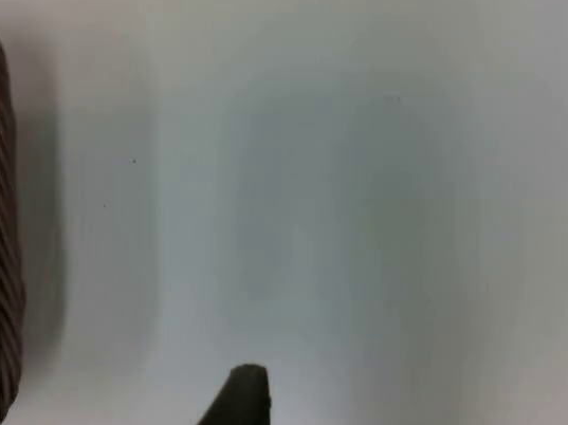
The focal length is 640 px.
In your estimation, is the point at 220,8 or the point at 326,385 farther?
the point at 220,8

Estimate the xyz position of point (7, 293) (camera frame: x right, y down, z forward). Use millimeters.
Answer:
(-115, 34, 273)

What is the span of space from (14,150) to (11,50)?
9.6cm

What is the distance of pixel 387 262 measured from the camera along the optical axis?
1.063ft

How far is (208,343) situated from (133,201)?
0.274 feet

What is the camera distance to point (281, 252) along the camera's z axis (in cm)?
32.8

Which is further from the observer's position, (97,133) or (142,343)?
(97,133)

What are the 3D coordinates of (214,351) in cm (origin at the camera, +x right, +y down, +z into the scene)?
(-3.5, 7.0, 32.1)

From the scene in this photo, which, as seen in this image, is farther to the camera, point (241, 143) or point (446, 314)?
point (241, 143)

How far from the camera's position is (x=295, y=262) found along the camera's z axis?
327mm

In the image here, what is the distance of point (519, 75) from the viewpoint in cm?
34.0

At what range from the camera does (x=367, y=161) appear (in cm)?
33.5

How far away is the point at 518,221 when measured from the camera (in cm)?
32.5

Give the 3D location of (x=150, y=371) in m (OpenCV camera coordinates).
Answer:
(-0.066, 0.079, 0.321)

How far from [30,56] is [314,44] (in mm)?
154

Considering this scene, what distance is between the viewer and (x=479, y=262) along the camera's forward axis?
322mm

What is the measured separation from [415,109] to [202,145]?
113 mm

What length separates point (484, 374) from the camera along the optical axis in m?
0.311

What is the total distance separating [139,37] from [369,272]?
17.7 cm

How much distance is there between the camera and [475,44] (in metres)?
0.344

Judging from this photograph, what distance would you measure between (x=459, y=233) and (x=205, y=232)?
0.129m
